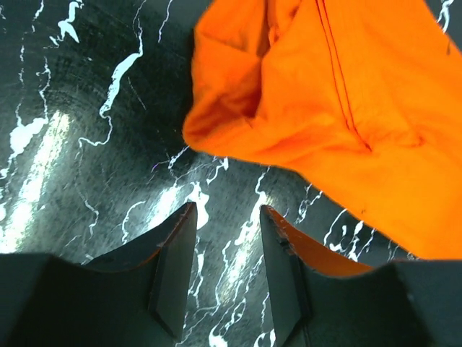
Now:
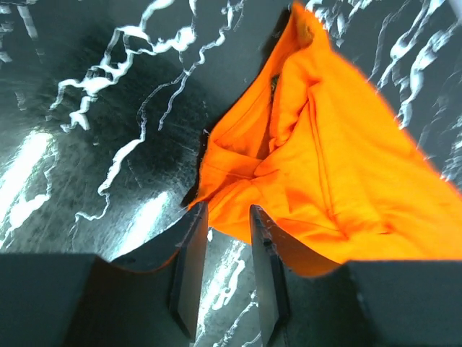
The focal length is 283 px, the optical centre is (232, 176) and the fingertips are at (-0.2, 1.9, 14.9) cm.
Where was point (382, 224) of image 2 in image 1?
[413, 135]
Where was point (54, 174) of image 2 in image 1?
[50, 94]
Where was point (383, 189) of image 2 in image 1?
[412, 92]
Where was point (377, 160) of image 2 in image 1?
[404, 58]
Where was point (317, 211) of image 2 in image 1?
[333, 120]
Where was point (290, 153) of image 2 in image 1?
[295, 46]
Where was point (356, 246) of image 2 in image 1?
[383, 161]
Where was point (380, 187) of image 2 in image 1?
[409, 89]
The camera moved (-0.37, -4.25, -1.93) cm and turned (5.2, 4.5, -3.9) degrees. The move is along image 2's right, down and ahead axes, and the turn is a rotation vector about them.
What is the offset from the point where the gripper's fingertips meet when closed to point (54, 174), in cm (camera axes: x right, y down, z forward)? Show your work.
Same point in image 1: (50, 94)
Lens distortion: small
Without the rotation = (50, 94) rotated by (-5.2, -4.5, 3.9) degrees = (27, 104)
Parallax in y = 104 - 174 = -70 px
Pixels from centre = 104 - 176 = -72 px
Depth = (focal length * move down - pixels from centre * move ahead) / parallax = (283 * (-4.25) - (-72) * (-1.93)) / (-70) = (-1202.75 - 138.96) / (-70) = -1341.71 / (-70) = 19.2 cm
Right of the camera ≈ -12.3 cm
Down from the camera ≈ -0.1 cm
From the fingertips = (right, down, depth) - fingertips = (-12.3, -0.1, 19.2) - (-0.2, 1.9, 14.9) = (-12.1, -2.0, 4.3) cm
Would the fingertips close on that exact spot? no
